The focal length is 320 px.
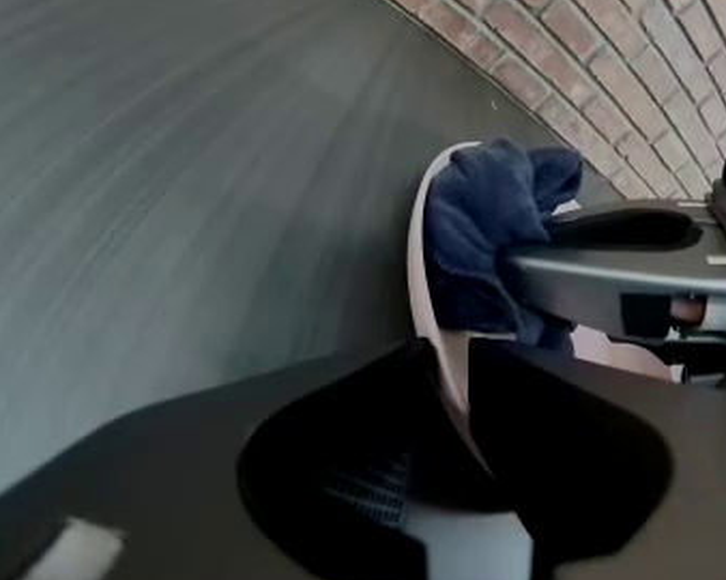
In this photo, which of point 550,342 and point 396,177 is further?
point 396,177

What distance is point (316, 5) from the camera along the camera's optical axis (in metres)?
0.24

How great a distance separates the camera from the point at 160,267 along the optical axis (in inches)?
4.35

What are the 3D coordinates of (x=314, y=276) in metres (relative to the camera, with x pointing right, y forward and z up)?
(-0.020, 0.139, 0.005)

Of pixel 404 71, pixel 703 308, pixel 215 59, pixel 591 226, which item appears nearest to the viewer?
pixel 703 308

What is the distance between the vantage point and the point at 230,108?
0.15 meters

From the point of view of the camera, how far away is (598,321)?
0.361 feet

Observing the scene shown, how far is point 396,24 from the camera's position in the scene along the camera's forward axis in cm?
31.8

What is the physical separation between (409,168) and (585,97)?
0.46 meters

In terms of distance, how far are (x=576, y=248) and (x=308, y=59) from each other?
0.21m

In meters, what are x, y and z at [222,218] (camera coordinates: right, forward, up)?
(-0.057, 0.128, 0.026)

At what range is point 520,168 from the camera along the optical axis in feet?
0.41

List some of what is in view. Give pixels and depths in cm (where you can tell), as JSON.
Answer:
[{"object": "plate", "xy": [424, 276]}, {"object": "cloth", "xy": [484, 224], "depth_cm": 13.3}, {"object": "table", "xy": [35, 121]}]

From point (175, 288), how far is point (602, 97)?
628 millimetres

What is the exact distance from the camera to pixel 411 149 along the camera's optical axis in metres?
0.21

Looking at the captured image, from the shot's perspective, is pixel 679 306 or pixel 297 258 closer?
pixel 679 306

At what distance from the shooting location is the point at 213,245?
123mm
